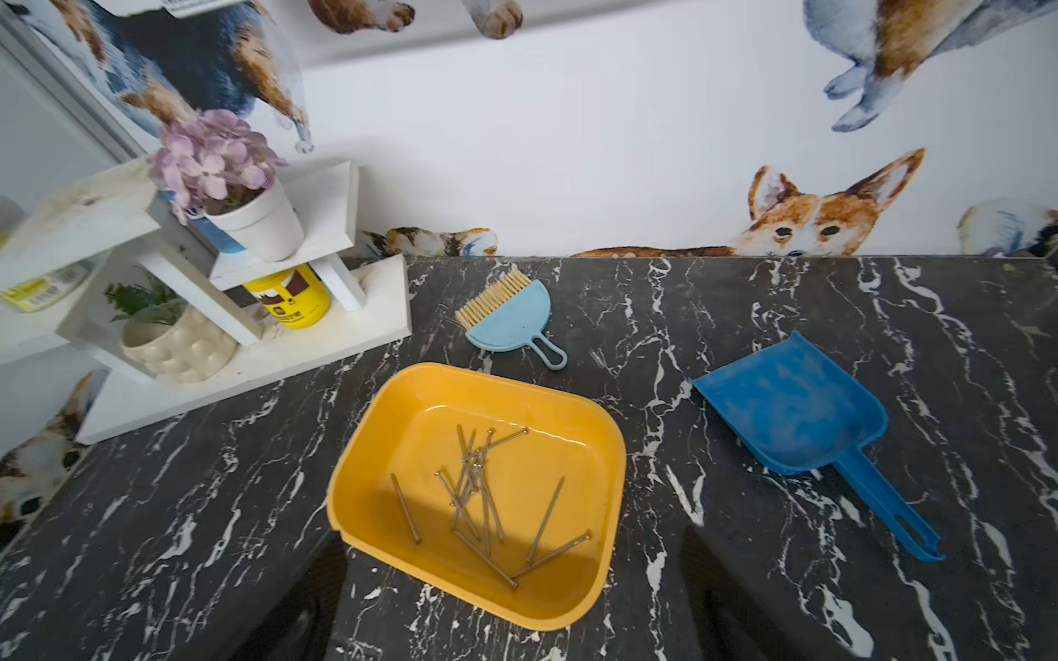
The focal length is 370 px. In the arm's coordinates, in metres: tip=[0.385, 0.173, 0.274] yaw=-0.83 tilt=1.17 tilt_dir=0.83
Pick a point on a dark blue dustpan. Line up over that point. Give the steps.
Dark blue dustpan: at (802, 414)
Going straight down, the gripper lands at: (573, 619)
Error right in the picture ~ 0.221 m
Error up in the picture ~ 0.149 m
Picture right, in the arm's axes = (cos(yaw), sin(yaw)) = (cos(-0.83), sin(-0.83)) = (0.675, -0.738)
Picture up, in the arm's axes = (-sin(yaw), cos(yaw)) = (0.738, 0.675)
Move = error right * picture right + error up * picture up = 0.221 * (0.675, -0.738) + 0.149 * (0.738, 0.675) = (0.259, -0.063) m
Goal = tip + move = (0.385, 0.173) + (0.259, -0.063) = (0.644, 0.110) m
Distance to move = sqrt(0.259**2 + (-0.063)**2) = 0.267 m
Lined up already (within 0.02 m)? 0.267 >= 0.02, so no
